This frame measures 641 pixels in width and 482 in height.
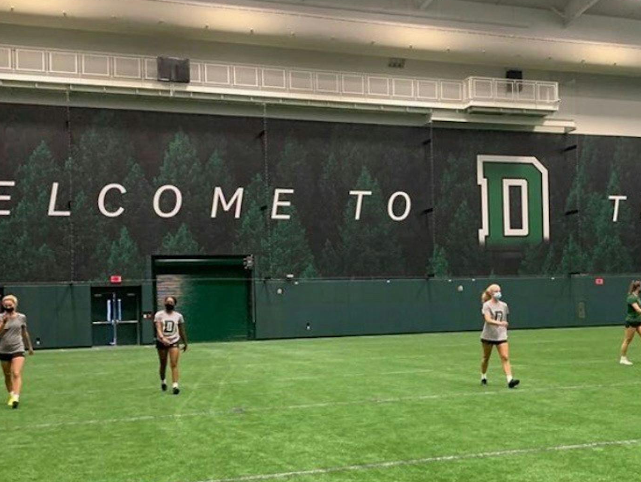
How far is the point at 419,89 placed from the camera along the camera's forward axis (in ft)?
111

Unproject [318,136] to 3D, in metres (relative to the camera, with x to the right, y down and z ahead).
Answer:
(-0.06, -4.69, 33.31)

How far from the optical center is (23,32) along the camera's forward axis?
2988 cm

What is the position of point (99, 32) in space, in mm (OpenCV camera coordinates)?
(-8862, -8326, 30513)

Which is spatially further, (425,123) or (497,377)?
(425,123)

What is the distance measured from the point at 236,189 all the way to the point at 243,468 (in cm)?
2580

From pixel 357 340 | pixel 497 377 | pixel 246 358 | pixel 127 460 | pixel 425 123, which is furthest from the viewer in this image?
pixel 425 123

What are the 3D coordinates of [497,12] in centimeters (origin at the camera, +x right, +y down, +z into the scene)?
(834, -1065, 3439)

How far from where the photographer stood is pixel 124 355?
79.7 ft

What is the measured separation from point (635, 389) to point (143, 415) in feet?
25.9

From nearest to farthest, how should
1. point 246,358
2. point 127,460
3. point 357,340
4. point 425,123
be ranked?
point 127,460 < point 246,358 < point 357,340 < point 425,123

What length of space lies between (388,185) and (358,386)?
21.5 m

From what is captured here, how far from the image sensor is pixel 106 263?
30.4 metres

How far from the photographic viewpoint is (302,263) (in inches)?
1281

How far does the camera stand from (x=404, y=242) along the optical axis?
1337 inches

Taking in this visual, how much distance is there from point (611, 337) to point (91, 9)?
22830mm

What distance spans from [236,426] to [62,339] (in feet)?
73.2

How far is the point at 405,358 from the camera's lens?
19577 millimetres

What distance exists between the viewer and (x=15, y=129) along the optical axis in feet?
98.0

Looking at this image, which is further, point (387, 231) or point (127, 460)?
point (387, 231)

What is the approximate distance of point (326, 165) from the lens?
33268 mm

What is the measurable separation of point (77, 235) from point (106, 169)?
2981 millimetres

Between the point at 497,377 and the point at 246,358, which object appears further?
the point at 246,358
